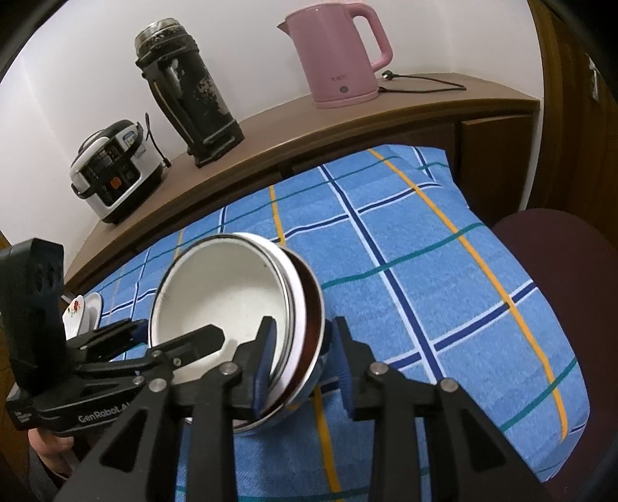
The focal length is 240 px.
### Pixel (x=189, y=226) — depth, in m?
0.351 m

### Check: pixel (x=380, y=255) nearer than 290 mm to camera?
Yes

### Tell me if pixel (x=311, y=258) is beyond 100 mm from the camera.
Yes

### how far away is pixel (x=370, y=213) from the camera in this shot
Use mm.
234 mm

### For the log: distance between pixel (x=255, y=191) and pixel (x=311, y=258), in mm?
206 mm

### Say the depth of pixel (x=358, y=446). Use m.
0.110 m

